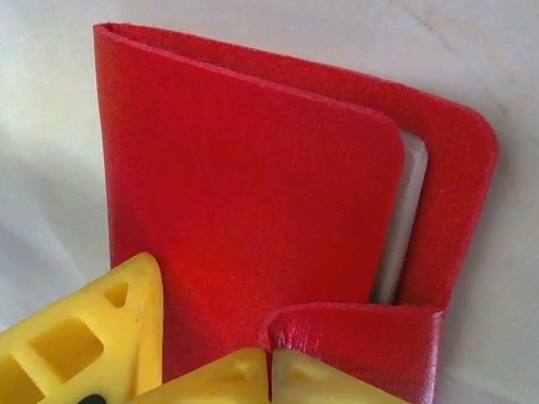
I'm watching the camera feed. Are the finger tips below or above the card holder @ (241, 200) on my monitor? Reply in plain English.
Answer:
In the photo, the finger tips are below the card holder @ (241, 200).
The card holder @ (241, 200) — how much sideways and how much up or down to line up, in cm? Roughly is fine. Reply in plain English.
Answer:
1 cm to the left and 3 cm up in the gripper's own frame.
